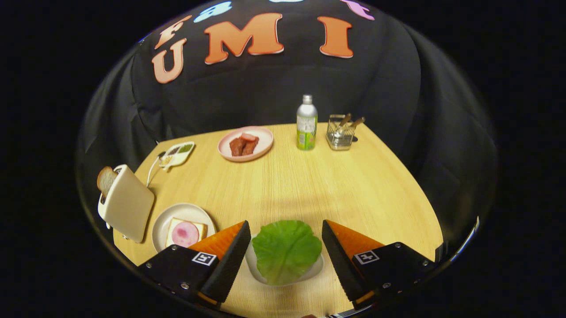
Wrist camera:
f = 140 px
**Question:** How much distance separates the camera from the bread at (186, 233)?
**Answer:** 0.220 metres

**Question:** Checking: how far is point (233, 216) from my camera right now?
**Answer:** 0.293 metres

**Question:** Checking: how far is point (298, 83) from my camera right now?
**Answer:** 0.546 metres

**Question:** Please report the distance between the lens and point (254, 67).
**Answer:** 0.487 metres

**Question:** I want to know how far point (392, 202) is from the camera.
**Answer:** 0.280 metres

**Question:** Camera distance of point (185, 77)?
**Answer:** 0.478 metres

